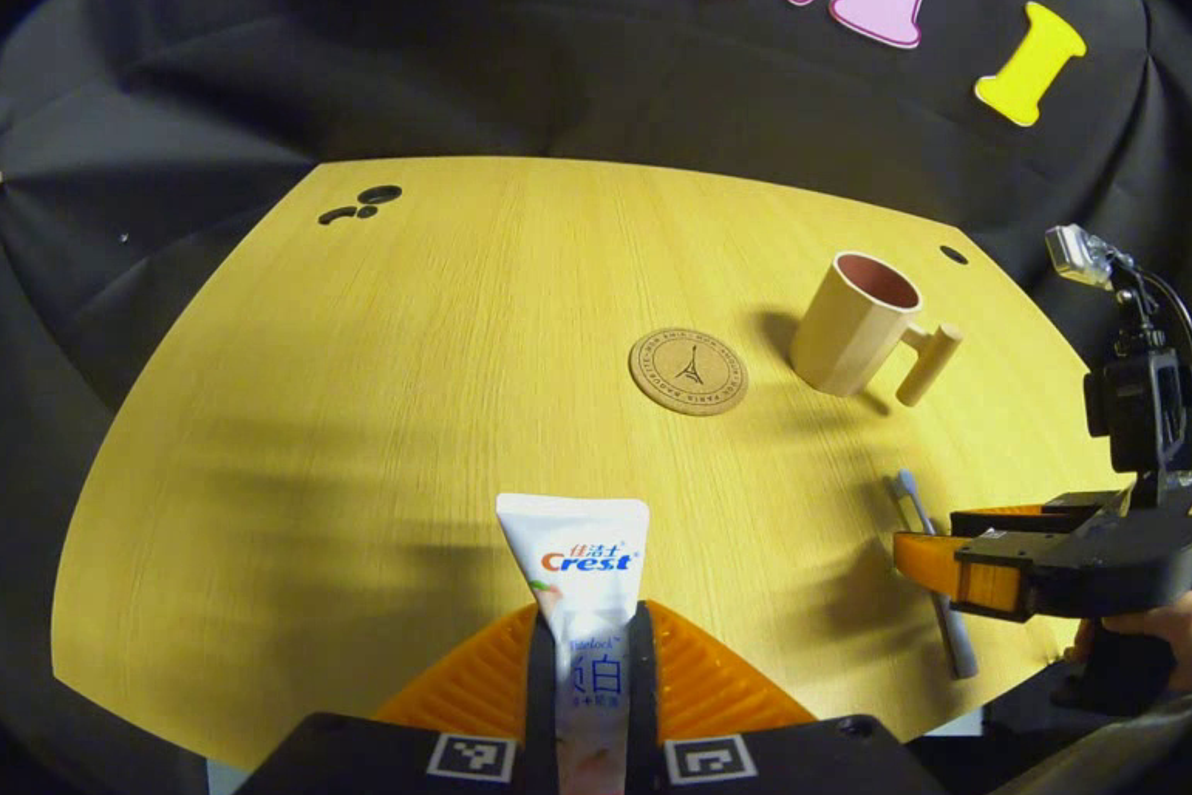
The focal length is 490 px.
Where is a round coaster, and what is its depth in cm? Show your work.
Pixel: (685, 368)
Opposite edges: (631, 352), (745, 390)
Size in pixels = √((745 - 631)² + (390 - 352)²) = 120 px
True size ≈ 9.4 cm
Distance = focal length · true size / size in pixels = 490 · 9.4 / 120 = 38.4 cm
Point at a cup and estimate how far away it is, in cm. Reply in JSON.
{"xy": [865, 310], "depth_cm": 31.3}
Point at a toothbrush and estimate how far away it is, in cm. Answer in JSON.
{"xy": [905, 480], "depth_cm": 31.1}
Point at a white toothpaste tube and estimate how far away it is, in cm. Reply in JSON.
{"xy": [575, 539], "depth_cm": 11.7}
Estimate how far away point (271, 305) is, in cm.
37.1
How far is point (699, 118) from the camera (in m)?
0.554
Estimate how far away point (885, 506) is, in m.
0.308
